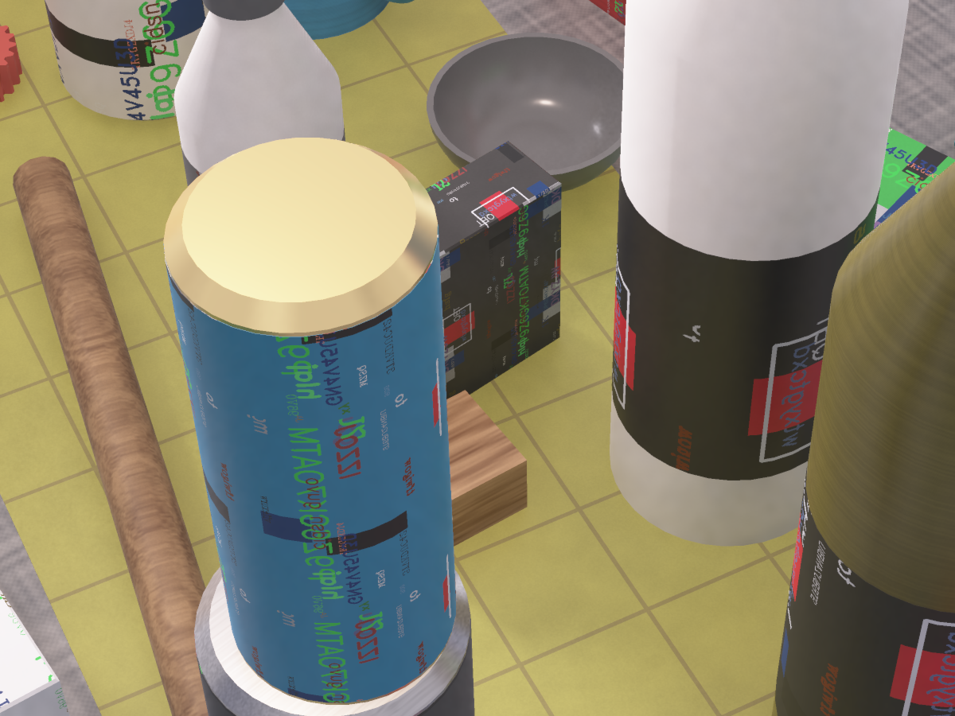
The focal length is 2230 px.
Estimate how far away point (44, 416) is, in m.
0.892
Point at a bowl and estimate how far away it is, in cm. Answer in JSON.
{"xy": [532, 104], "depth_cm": 100.1}
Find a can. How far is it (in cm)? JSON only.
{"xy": [320, 411], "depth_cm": 43.0}
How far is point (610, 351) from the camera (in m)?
0.909
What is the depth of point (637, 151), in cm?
72.5
